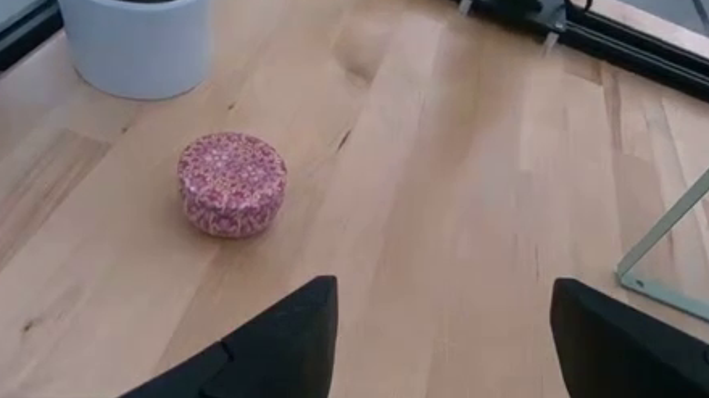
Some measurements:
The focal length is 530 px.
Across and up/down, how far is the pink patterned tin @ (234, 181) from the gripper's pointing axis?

left: 0.107 m, then down: 0.034 m

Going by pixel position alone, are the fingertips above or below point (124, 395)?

above

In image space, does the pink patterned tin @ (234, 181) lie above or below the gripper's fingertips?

above

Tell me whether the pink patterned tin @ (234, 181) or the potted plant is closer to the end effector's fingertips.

pink patterned tin

